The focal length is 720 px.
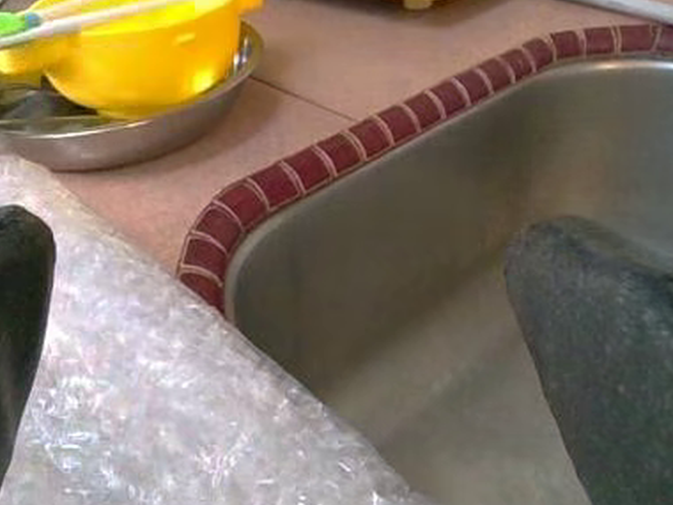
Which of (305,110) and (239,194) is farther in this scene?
(305,110)

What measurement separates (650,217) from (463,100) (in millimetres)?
150

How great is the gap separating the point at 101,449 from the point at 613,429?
11.2 centimetres

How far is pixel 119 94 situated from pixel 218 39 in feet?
0.176

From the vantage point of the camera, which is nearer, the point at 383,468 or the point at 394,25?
the point at 383,468

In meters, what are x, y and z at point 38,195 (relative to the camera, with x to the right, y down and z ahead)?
(-0.098, -0.019, 0.223)

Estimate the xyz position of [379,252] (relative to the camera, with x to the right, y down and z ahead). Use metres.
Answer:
(0.021, -0.001, 0.365)

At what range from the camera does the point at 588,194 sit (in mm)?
444

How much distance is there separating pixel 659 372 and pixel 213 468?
0.098m

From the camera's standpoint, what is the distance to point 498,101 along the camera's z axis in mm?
389

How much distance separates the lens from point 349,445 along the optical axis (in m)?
0.151

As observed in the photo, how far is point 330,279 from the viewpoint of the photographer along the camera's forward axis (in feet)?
1.129

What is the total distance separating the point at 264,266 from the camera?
30.0 cm

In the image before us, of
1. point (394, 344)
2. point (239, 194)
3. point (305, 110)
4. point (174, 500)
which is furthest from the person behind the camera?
point (394, 344)

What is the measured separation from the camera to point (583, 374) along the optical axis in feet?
0.280

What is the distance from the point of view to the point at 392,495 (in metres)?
0.143

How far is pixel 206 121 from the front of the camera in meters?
0.326

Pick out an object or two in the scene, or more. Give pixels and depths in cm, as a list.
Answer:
- toothbrush [39, 16]: 30.5 cm
- yellow bowl [135, 41]: 30.4 cm
